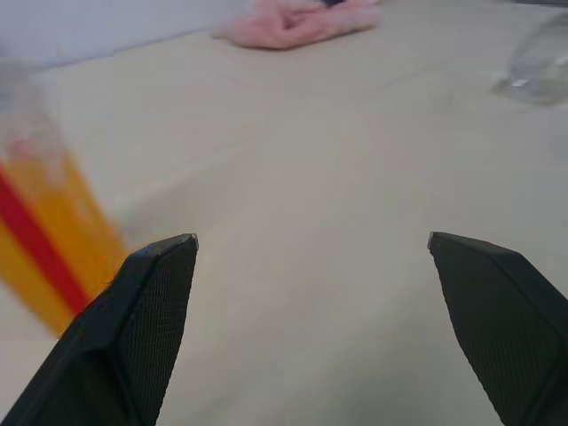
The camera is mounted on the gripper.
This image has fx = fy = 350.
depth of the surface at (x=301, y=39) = 49.2 centimetres.
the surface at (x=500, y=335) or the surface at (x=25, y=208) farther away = The surface at (x=25, y=208).
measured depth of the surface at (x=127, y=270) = 7.1 centimetres.
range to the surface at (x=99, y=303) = 6.3 centimetres.
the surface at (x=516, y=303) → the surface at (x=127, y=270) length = 7.6 centimetres.
